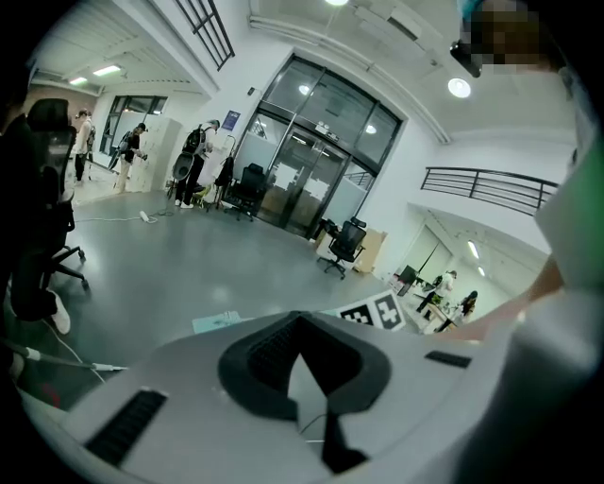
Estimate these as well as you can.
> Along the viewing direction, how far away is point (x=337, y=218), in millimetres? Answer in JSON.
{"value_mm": 3573}
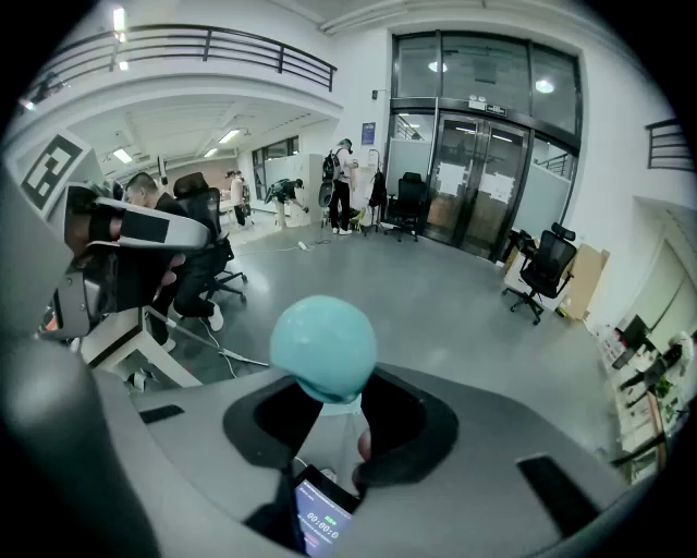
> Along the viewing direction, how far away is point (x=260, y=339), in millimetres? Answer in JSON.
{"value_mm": 1090}
